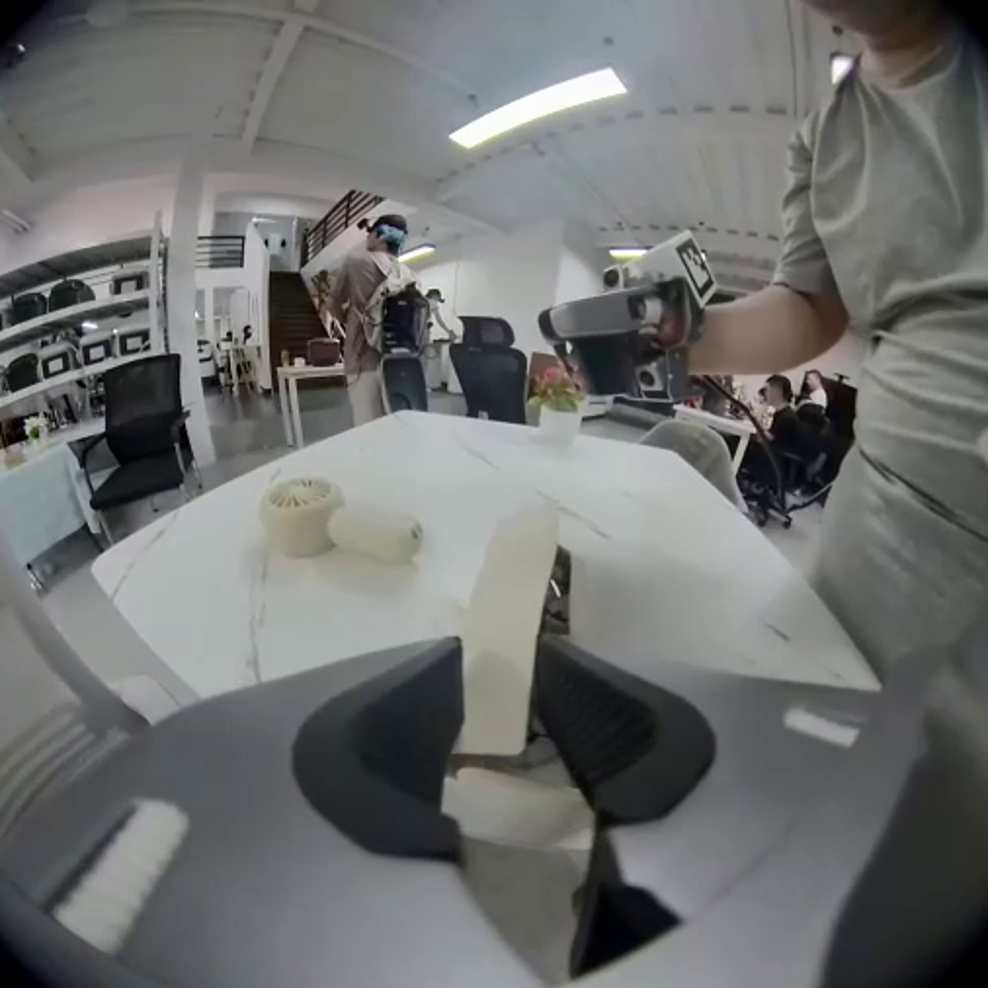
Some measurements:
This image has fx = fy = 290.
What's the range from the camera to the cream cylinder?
Around 0.205 meters.
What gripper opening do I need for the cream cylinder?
Around 0.037 meters.
